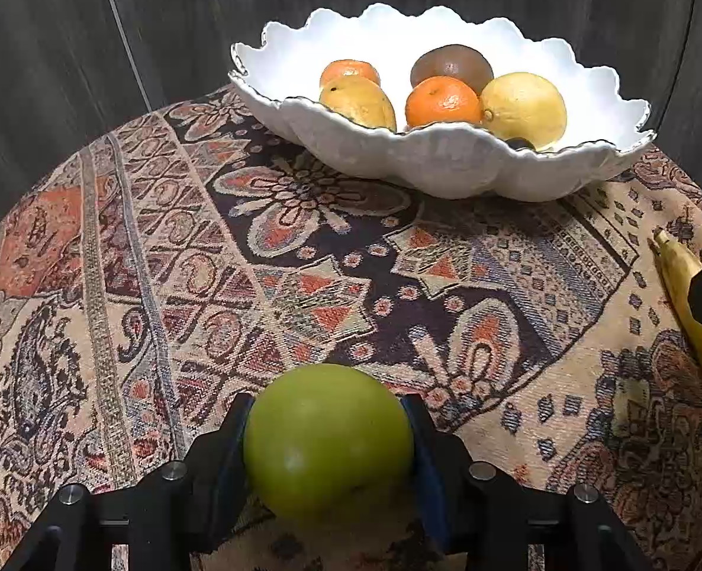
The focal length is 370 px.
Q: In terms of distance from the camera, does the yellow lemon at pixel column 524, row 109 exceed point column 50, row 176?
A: No
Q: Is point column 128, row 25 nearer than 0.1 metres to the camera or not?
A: No
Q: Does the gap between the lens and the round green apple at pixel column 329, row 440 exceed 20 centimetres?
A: No
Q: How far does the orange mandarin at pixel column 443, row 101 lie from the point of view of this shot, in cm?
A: Approximately 18.8 centimetres
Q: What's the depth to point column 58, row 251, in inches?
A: Approximately 7.3 inches
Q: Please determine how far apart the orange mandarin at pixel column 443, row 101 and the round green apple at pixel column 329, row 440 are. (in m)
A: Approximately 0.189 metres
